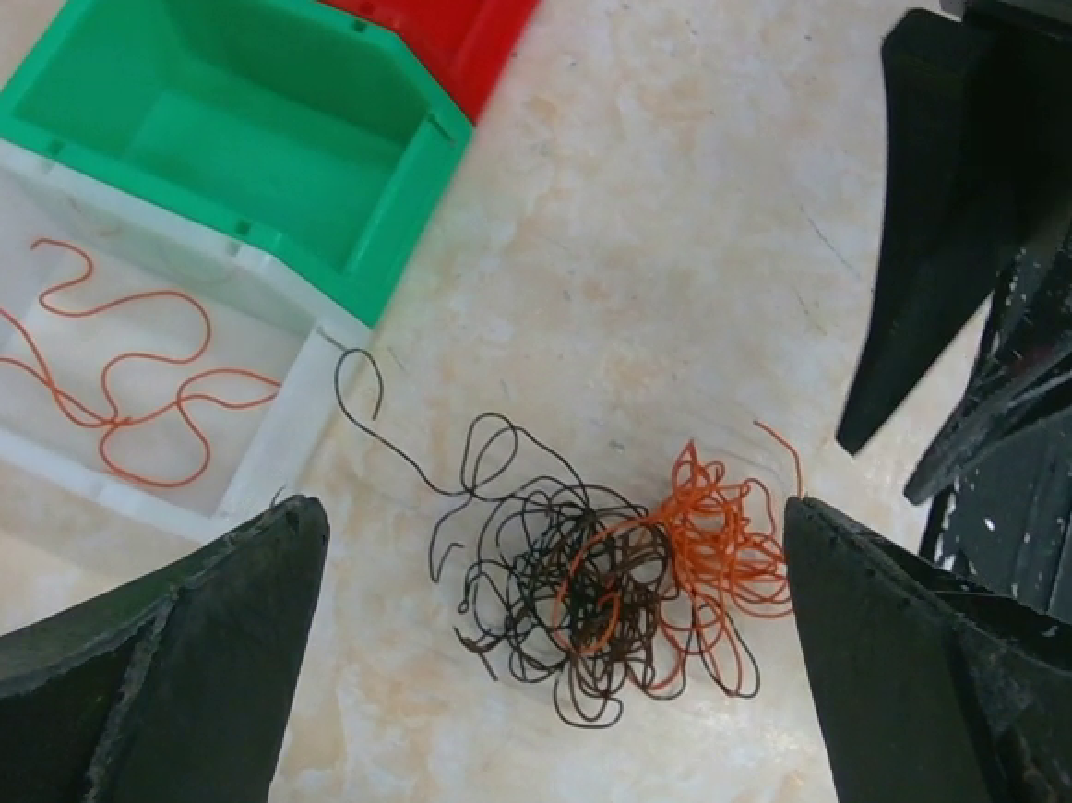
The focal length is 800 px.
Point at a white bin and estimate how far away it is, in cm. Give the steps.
Pixel: (8, 200)
Edges: (37, 473), (155, 207)
Span in pixels = sqrt((155 - 37)^2 + (473 - 207)^2) = 291 px
Real span ≈ 11.9 cm
Depth = focal length * real span / span in pixels = 800 * 11.9 / 291 = 32.7 cm
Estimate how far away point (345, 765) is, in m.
0.36
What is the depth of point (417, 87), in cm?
38.1
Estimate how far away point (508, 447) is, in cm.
40.5
